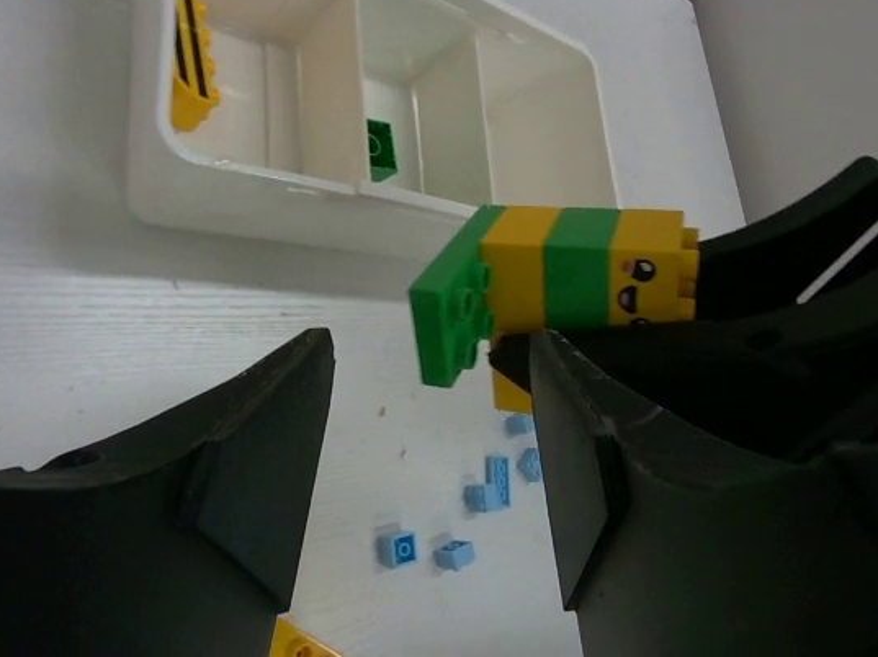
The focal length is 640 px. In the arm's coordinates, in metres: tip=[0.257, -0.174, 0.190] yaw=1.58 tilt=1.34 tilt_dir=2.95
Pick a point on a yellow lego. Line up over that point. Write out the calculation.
Yellow lego: at (193, 93)
Where the gripper would land: (175, 432)
Error right in the image ≈ -0.027 m (measured in the arm's xy plane; from this camera angle, the point appears right of the landing spot)
Error up in the image ≈ 0.147 m
Image right, in the arm's axes = (cos(yaw), sin(yaw)) = (cos(1.58), sin(1.58)) = (-0.009, 1.000)
Image up, in the arm's axes = (-sin(yaw), cos(yaw)) = (-1.000, -0.009)
Move = error right × image right + error up × image up = -0.027 × (-0.009, 1.000) + 0.147 × (-1.000, -0.009) = (-0.147, -0.028) m
Goal = tip + move = (0.257, -0.174) + (-0.147, -0.028) = (0.110, -0.202) m
Distance to move = √((-0.147)² + (-0.028)²) = 0.150 m
Lined up to begin with (within 0.02 m)? 0.150 ≥ 0.02, so no
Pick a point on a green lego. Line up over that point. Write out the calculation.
Green lego: at (448, 296)
Where the gripper would land: (175, 432)
Error right in the image ≈ 0.011 m
Error up in the image ≈ 0.017 m
Image right, in the arm's axes = (cos(yaw), sin(yaw)) = (cos(1.58), sin(1.58)) = (-0.009, 1.000)
Image up, in the arm's axes = (-sin(yaw), cos(yaw)) = (-1.000, -0.009)
Move = error right × image right + error up × image up = 0.011 × (-0.009, 1.000) + 0.017 × (-1.000, -0.009) = (-0.017, 0.011) m
Goal = tip + move = (0.257, -0.174) + (-0.017, 0.011) = (0.240, -0.163) m
Distance to move = √((-0.017)² + 0.011²) = 0.02025 m
Lined up to begin with (within 0.02 m)? 0.02025 ≥ 0.02, so no
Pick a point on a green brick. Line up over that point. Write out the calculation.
Green brick: at (579, 241)
Where the gripper would land: (175, 432)
Error right in the image ≈ 0.045 m
Error up in the image ≈ 0.037 m
Image right, in the arm's axes = (cos(yaw), sin(yaw)) = (cos(1.58), sin(1.58)) = (-0.009, 1.000)
Image up, in the arm's axes = (-sin(yaw), cos(yaw)) = (-1.000, -0.009)
Move = error right × image right + error up × image up = 0.045 × (-0.009, 1.000) + 0.037 × (-1.000, -0.009) = (-0.037, 0.045) m
Goal = tip + move = (0.257, -0.174) + (-0.037, 0.045) = (0.220, -0.129) m
Distance to move = √((-0.037)² + 0.045²) = 0.058 m
Lined up to begin with (within 0.02 m)? 0.058 ≥ 0.02, so no
